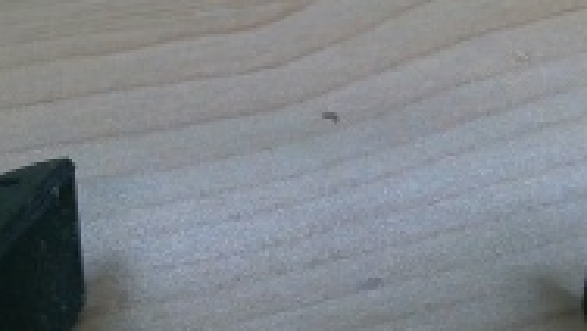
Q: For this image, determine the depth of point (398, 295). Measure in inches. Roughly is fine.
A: 4 inches
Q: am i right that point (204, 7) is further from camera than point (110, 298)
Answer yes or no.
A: Yes
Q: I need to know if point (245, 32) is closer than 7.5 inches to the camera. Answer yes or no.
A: Yes
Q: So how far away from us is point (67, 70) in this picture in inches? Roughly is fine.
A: 5 inches
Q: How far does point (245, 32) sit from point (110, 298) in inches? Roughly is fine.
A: 2 inches
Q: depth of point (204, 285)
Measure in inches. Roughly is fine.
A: 4 inches
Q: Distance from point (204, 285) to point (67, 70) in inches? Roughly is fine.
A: 2 inches
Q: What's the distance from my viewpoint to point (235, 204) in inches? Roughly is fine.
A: 4 inches
